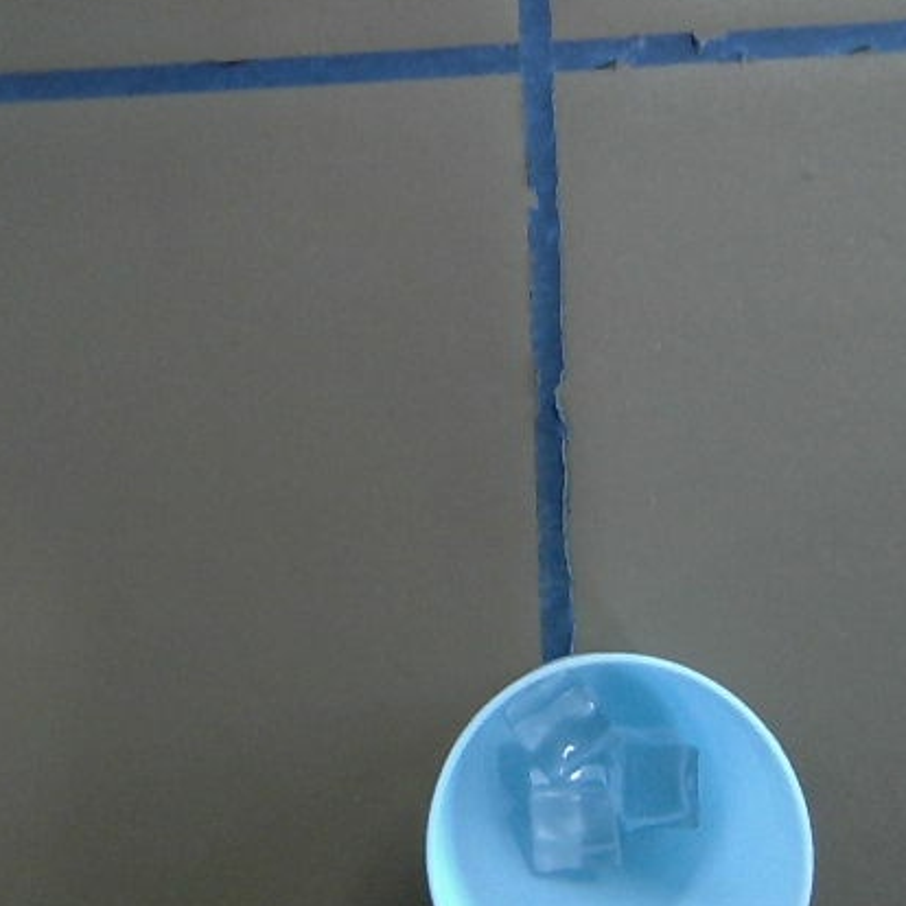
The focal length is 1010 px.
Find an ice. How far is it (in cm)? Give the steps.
Pixel: (572, 815)
Edge pixels: (530, 824), (615, 815)
Size in the image = √((615 − 530)² + (824 − 815)²) = 85 px
Actual size ≈ 2.3 cm
Distance from the camera = focal length × actual size ÷ size in the image = 1010 × 2.3 ÷ 85 = 27.3 cm
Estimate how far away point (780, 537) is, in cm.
28.9
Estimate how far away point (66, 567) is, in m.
0.298
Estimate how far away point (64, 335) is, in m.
0.306
